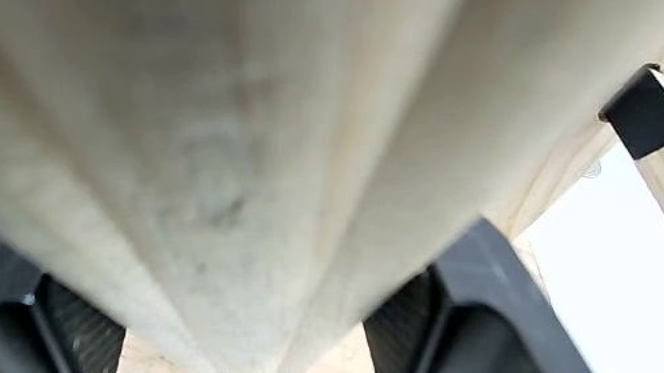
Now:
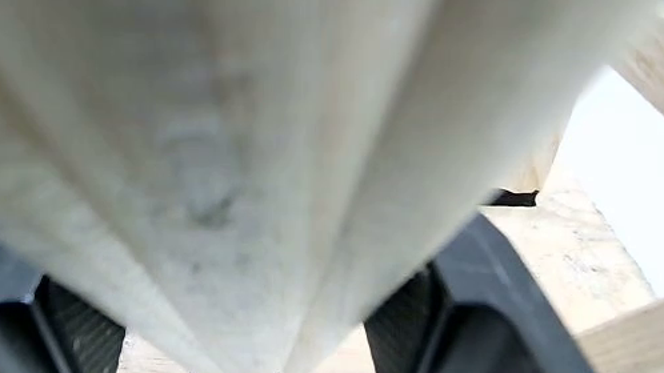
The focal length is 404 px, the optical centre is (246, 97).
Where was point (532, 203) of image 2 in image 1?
hidden
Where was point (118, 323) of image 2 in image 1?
on the gripper
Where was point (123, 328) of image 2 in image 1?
on the gripper
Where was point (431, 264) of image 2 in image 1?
on the gripper
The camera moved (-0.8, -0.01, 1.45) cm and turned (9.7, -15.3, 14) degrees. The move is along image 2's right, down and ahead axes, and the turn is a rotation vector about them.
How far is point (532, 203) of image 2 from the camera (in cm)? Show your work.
Match in image 1: hidden, so can't triangulate
Depth by eye ≈ 22.8 cm
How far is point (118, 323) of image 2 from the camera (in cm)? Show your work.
Match in image 1: it moves with the camera, so can't triangulate
Depth by eye ≈ 7.0 cm
